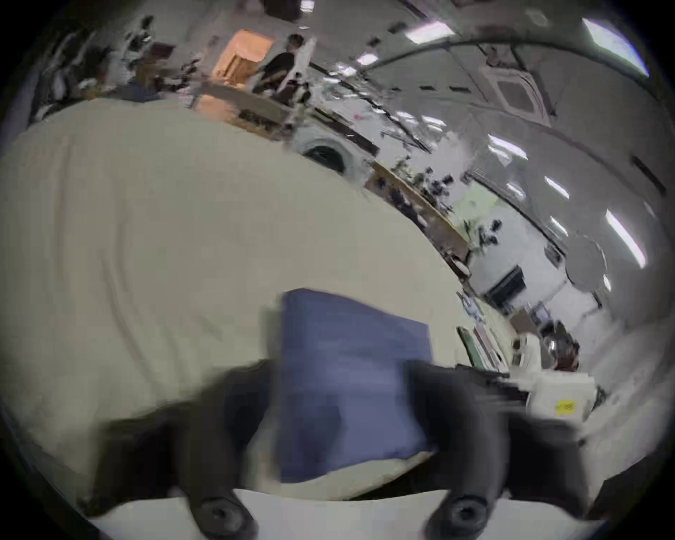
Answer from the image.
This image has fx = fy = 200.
* **foreground pick, point x=452, y=135 vs point x=254, y=111:** Point x=254, y=111
* **measured depth of point x=318, y=250:** 35.5 centimeters
* **point x=309, y=228 range from camera:** 39.7 centimeters
* **straight-line distance point x=254, y=111 to point x=413, y=271:** 139.8 centimeters
* **greater camera distance (point x=484, y=132, point x=413, y=271):** Point x=484, y=132
* **camera depth of point x=482, y=152:** 503.6 centimeters
